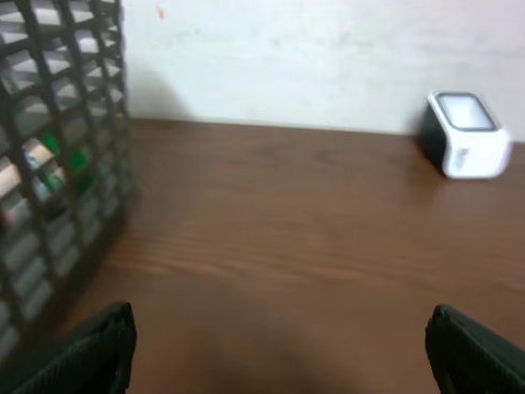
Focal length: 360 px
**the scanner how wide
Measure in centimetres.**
12.7 cm

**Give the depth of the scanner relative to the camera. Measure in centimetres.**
46.5 cm

